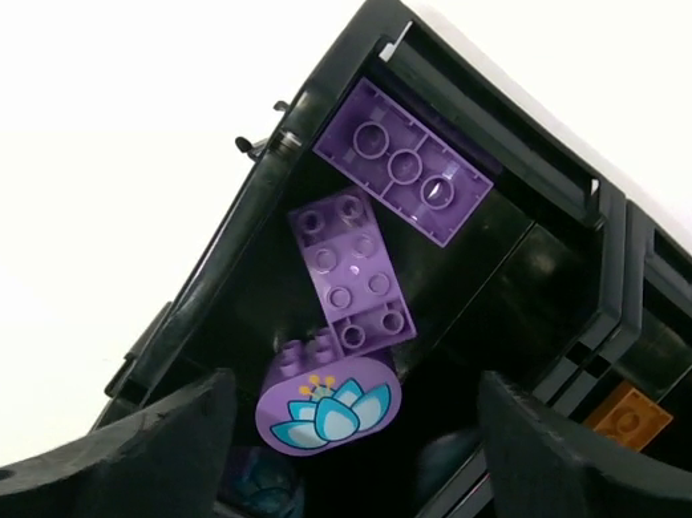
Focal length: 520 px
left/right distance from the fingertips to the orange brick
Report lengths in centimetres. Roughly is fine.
right 14 cm
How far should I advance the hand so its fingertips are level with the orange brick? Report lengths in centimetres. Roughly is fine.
5 cm
